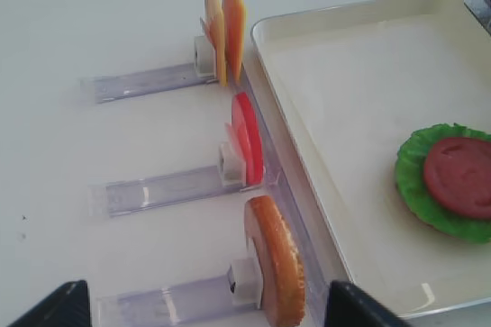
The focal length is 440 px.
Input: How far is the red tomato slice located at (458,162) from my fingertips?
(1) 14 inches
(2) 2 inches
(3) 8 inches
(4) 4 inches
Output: (1) 14 inches
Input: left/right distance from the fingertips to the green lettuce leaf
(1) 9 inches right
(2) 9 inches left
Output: (1) 9 inches right
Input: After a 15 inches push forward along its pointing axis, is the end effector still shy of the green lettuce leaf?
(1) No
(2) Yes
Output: (1) No
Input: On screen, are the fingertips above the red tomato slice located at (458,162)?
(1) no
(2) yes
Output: (1) no
